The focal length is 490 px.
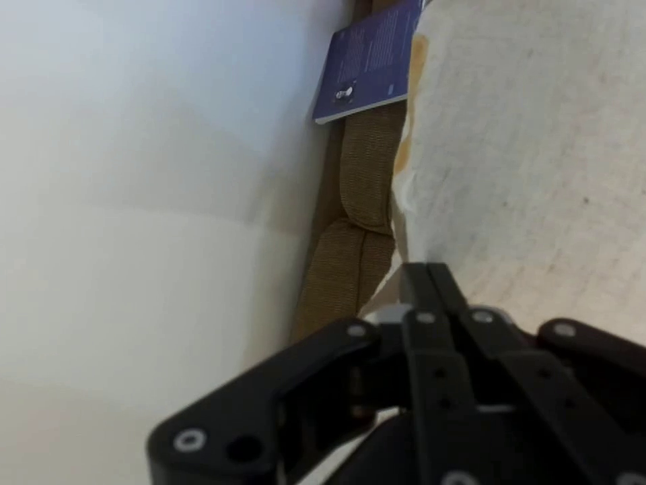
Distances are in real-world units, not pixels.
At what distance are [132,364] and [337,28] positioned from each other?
581mm

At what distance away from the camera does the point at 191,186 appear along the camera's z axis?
0.659m

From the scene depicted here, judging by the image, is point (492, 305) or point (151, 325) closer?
point (492, 305)

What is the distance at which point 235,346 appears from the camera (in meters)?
0.739

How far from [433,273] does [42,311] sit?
53.8 cm

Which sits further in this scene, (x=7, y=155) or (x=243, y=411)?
(x=7, y=155)

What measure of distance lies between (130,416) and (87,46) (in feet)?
1.496

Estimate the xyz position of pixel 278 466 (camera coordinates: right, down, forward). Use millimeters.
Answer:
(-8, 40, 89)

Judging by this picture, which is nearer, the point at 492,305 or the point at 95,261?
the point at 492,305

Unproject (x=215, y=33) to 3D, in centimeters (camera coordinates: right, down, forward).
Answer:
(-14.2, -27.7, 65.7)

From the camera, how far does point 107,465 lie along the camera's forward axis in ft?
2.077

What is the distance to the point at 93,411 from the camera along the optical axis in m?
0.611

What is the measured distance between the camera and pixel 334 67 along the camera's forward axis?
760 millimetres

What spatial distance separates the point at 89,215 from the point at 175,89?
190 millimetres

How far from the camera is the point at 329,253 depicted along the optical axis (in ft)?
2.416

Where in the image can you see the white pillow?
[578, 168]

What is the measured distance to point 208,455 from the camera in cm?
8.3

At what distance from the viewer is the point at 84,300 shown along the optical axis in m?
0.588
